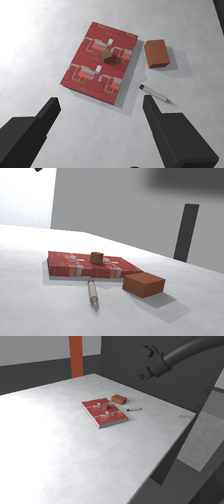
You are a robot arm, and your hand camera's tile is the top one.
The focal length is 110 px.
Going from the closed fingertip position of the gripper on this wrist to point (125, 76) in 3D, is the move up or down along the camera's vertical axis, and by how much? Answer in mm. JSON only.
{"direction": "up", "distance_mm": 40}

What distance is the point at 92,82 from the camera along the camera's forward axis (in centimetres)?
31.2

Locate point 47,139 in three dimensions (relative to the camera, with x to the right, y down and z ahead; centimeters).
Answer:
(-16.8, 14.4, 28.9)

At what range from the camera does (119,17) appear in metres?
0.408

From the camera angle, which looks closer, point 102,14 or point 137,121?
point 137,121

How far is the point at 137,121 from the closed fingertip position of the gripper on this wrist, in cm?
23.7

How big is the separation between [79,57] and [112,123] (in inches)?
8.49

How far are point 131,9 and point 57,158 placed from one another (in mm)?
534

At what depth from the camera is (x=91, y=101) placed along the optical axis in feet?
1.048

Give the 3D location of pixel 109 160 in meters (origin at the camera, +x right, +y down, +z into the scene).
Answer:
(-0.007, 0.191, 0.278)

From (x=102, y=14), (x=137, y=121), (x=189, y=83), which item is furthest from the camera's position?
(x=102, y=14)

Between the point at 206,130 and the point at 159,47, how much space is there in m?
0.267

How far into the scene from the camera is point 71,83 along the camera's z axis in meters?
0.310

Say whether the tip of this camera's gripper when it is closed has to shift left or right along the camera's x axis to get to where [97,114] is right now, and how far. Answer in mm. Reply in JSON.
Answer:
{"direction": "left", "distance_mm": 31}

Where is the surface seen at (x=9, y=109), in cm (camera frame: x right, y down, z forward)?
(-28.4, 7.1, 30.8)

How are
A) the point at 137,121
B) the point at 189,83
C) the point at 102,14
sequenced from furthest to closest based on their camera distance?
the point at 102,14 → the point at 189,83 → the point at 137,121

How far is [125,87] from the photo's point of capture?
33.3 cm

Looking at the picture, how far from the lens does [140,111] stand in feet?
1.031

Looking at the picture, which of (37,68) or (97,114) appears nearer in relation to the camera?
(97,114)

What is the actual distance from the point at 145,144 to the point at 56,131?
236mm

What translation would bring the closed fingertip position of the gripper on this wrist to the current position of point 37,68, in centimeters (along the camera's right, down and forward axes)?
(-21.9, -6.3, 24.5)

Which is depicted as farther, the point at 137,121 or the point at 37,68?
the point at 37,68

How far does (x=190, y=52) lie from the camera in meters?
0.373

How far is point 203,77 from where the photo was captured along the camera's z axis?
0.348 metres

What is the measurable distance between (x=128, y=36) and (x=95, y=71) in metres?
0.159

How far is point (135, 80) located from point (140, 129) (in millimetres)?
139

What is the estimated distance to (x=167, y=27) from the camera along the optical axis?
400 mm
